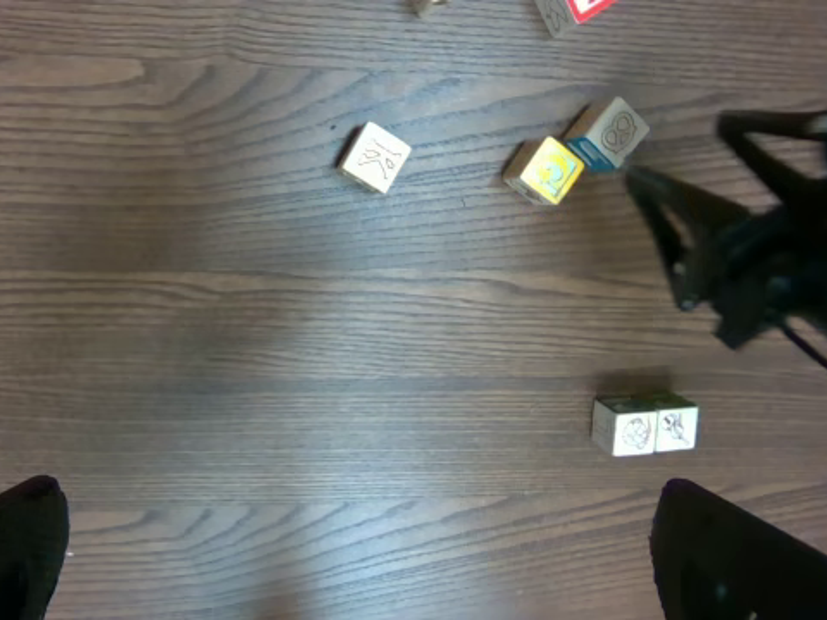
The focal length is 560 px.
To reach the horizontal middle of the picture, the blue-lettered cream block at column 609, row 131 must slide left.
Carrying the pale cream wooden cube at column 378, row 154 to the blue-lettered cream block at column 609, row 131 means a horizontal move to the right in the frame.
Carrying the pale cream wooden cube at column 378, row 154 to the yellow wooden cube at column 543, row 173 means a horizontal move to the right in the frame.
